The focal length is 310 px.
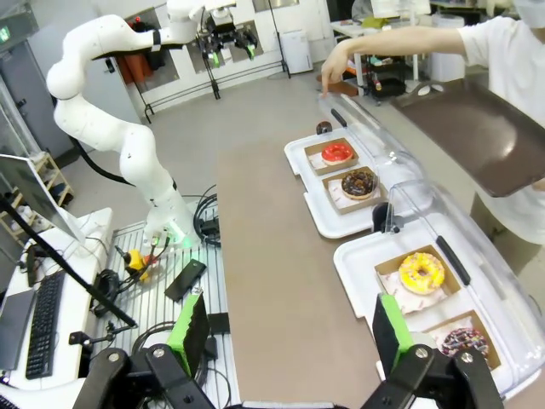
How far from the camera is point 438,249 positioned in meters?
0.606

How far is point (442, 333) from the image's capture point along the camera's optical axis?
0.483m

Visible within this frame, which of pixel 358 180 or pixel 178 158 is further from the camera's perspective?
pixel 178 158

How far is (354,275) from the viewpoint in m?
0.634

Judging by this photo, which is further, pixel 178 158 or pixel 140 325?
pixel 178 158

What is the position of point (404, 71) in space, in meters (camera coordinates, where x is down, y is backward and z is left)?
(-1.583, -3.017, -1.485)

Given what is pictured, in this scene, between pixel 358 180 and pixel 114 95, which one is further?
pixel 114 95

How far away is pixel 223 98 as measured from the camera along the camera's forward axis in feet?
12.858

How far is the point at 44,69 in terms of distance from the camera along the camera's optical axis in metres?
3.038

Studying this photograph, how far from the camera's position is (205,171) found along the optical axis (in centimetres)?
269.7

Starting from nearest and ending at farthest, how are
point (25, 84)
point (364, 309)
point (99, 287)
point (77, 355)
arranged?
point (364, 309) → point (77, 355) → point (99, 287) → point (25, 84)

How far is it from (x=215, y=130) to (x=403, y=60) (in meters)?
2.201

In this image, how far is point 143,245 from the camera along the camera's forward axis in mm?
1068

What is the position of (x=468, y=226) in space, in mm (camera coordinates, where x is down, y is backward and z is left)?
(34, -625, -460)

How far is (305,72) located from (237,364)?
4175 millimetres

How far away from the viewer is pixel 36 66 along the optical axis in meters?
3.119

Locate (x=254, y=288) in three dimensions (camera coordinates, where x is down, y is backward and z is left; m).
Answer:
(0.173, -0.683, 0.043)

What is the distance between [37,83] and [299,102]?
3799 millimetres

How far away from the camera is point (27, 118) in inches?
138.71

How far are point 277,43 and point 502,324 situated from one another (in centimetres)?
433.9

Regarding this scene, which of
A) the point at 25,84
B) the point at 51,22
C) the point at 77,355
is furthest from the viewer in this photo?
the point at 25,84

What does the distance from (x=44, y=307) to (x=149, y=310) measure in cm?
42.8

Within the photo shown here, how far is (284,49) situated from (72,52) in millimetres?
3712
